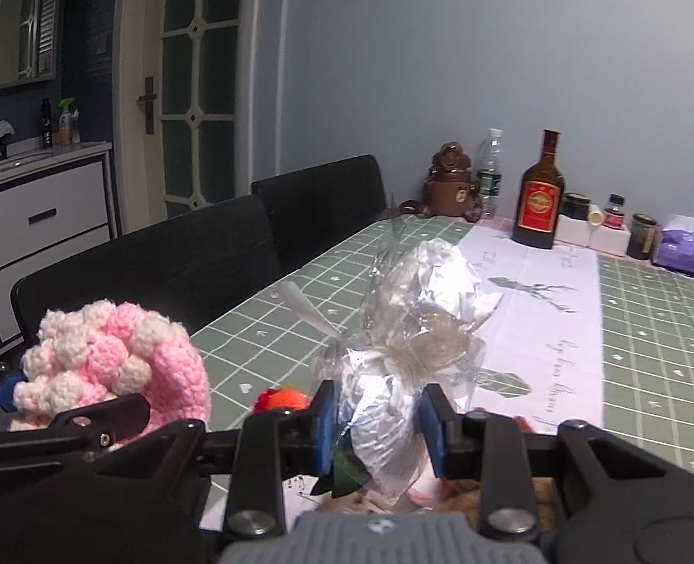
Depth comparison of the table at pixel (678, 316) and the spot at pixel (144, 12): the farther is the spot at pixel (144, 12).
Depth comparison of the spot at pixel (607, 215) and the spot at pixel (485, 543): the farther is the spot at pixel (607, 215).
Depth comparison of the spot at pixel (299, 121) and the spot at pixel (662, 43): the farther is the spot at pixel (299, 121).
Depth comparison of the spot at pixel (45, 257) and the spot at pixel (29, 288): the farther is the spot at pixel (45, 257).
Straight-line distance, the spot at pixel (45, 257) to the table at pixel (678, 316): 203.3 cm.
